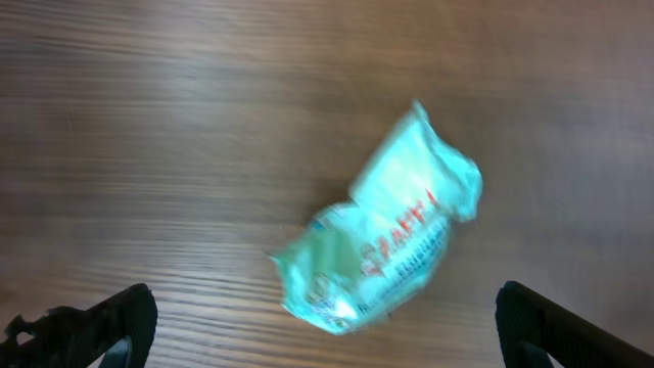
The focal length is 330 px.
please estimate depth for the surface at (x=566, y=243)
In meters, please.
0.187 meters.
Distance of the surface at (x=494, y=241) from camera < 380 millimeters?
Yes.
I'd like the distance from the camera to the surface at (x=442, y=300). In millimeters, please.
199 millimeters.
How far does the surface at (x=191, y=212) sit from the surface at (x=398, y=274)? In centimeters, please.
12.0 centimeters.
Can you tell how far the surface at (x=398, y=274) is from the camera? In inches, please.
5.7 inches.
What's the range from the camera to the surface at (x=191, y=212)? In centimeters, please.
18.9 centimeters.
